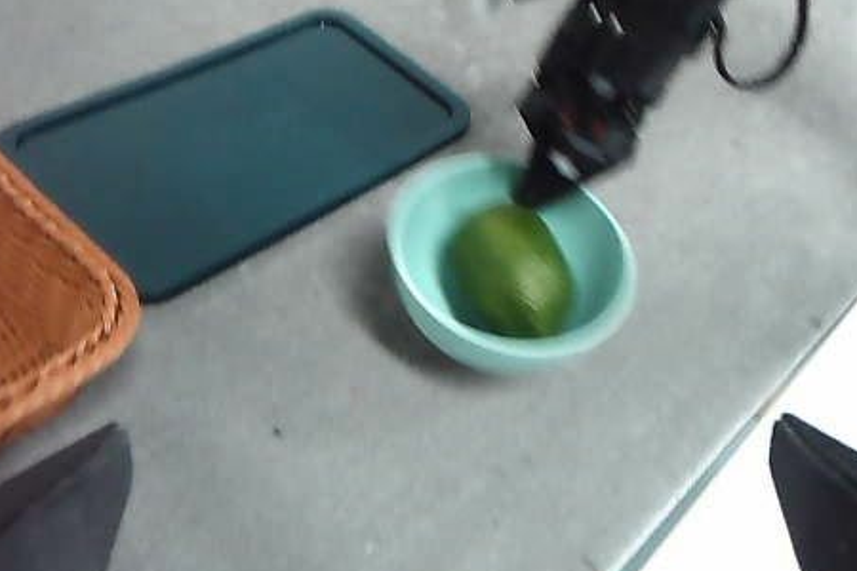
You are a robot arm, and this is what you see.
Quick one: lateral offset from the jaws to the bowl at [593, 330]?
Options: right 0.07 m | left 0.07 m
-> right 0.07 m
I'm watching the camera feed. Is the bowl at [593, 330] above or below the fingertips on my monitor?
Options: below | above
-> above
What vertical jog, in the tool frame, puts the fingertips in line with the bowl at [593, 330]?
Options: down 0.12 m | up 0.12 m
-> down 0.12 m
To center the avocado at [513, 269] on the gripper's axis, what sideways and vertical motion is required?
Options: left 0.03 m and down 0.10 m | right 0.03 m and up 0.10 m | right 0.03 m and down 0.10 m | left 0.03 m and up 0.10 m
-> right 0.03 m and down 0.10 m
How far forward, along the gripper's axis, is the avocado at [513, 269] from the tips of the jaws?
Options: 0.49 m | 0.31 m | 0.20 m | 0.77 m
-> 0.31 m
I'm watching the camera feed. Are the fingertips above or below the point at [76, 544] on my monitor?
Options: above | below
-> above
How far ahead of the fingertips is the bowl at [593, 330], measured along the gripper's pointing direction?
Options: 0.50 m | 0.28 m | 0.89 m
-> 0.28 m
